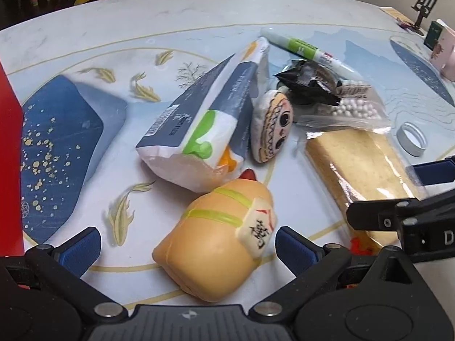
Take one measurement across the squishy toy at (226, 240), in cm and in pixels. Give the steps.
Real span ≈ 4.7 cm
Endpoints: (187, 207), (257, 266)
Span in pixels = √((257 − 187)² + (266 − 207)²) = 92 px
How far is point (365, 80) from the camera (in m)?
0.288
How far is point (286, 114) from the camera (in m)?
0.182
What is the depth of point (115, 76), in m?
0.265
